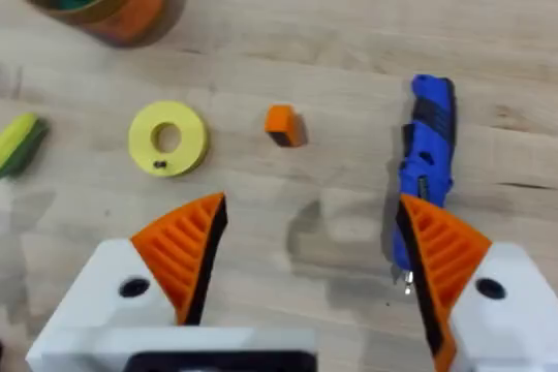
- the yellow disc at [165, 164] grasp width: 9 cm
